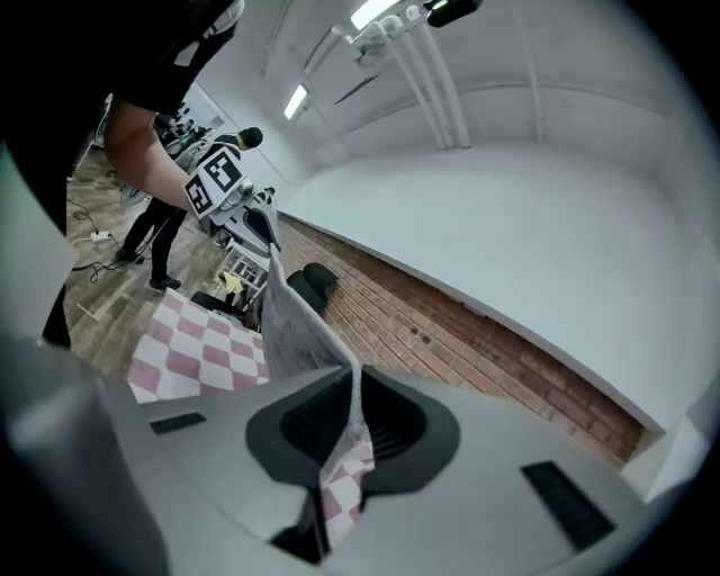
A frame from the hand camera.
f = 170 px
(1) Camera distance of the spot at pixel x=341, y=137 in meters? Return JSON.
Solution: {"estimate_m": 2.55}
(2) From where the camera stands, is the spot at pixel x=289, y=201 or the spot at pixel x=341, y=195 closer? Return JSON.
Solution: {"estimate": "spot at pixel x=341, y=195"}
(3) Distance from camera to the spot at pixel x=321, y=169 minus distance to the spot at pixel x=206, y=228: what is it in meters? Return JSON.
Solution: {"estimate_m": 3.49}
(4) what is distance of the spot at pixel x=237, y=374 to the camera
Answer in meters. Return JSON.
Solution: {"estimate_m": 0.39}
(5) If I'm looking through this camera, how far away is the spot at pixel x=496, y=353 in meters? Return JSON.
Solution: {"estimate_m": 0.54}
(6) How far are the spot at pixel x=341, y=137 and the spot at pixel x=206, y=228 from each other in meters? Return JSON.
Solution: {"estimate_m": 3.52}
